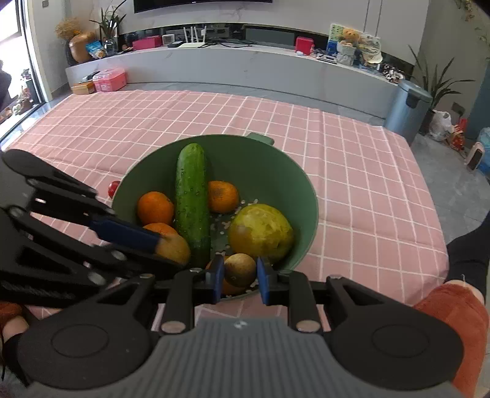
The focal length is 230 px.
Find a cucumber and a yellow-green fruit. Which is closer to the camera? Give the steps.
Cucumber: pixel (191, 183), depth ≈ 22.7 cm
Yellow-green fruit: pixel (259, 231), depth ≈ 20.2 cm
Comparison: 20.2 < 22.7
Answer: yellow-green fruit
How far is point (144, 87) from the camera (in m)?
1.604
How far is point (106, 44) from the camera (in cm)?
147.7
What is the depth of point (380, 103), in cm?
130.7
